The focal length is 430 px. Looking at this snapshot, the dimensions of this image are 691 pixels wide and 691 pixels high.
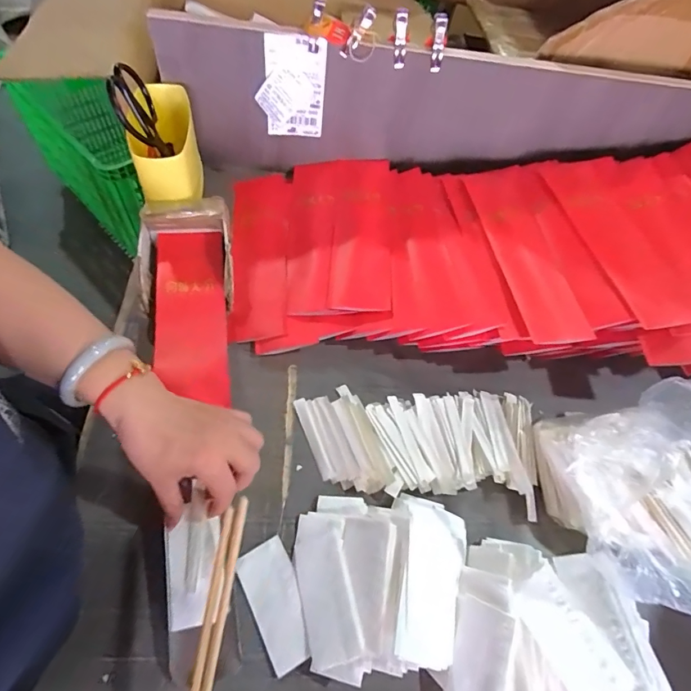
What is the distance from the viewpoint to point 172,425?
0.342m

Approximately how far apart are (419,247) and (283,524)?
1.176 ft

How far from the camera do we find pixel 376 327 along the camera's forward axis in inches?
19.72

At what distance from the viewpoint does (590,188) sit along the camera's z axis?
1.900ft

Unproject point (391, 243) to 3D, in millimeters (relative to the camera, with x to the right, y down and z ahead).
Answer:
(59, -133, 547)

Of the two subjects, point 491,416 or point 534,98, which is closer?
point 491,416

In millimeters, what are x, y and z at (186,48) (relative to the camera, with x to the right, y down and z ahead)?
(-200, -375, 518)

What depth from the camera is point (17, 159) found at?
1.478m

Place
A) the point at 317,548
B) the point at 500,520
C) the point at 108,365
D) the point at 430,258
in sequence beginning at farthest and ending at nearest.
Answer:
the point at 430,258 → the point at 500,520 → the point at 317,548 → the point at 108,365

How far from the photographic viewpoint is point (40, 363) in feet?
1.094

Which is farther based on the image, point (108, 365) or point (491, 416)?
point (491, 416)

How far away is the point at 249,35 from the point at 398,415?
0.483 metres

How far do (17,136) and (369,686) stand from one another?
192.5cm

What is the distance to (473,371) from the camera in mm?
532

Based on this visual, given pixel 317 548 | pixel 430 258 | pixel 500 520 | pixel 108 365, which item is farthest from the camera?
pixel 430 258

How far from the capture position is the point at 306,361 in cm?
50.5

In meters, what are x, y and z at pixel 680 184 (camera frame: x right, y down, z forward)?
(0.450, -0.218, 0.564)

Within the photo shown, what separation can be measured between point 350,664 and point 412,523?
0.382ft

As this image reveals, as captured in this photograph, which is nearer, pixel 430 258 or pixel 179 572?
pixel 179 572

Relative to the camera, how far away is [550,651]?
35.5cm

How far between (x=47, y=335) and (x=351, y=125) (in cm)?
46.9

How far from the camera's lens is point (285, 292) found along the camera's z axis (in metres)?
0.530

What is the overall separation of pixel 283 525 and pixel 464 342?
27.5 centimetres
